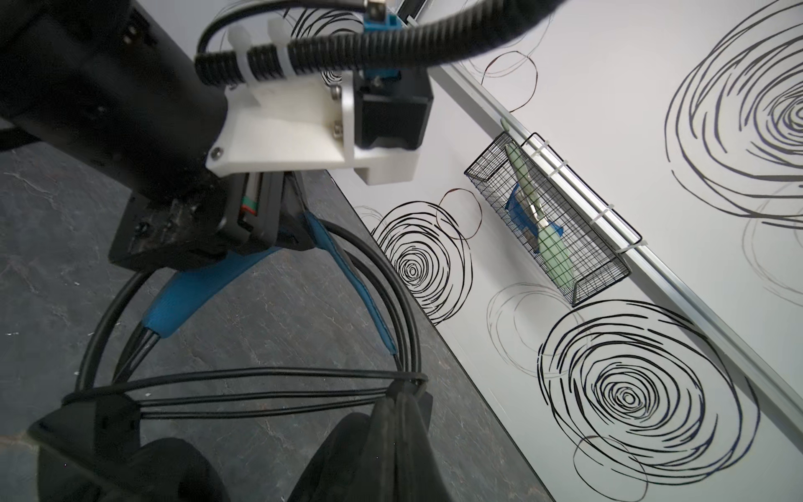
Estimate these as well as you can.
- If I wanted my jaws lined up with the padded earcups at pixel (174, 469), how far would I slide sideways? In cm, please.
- Left 10.7 cm
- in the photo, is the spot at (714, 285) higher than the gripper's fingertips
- Yes
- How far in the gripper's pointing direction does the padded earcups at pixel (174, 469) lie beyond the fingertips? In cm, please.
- Approximately 1.8 cm
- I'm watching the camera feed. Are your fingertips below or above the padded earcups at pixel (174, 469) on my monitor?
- Above
